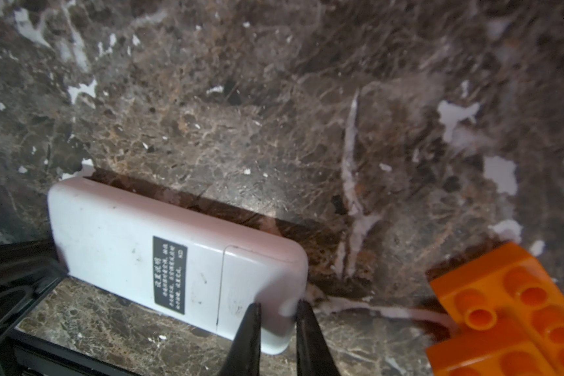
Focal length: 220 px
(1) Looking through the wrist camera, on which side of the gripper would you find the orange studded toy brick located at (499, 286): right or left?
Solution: right
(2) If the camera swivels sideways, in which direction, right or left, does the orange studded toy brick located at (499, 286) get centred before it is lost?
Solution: right
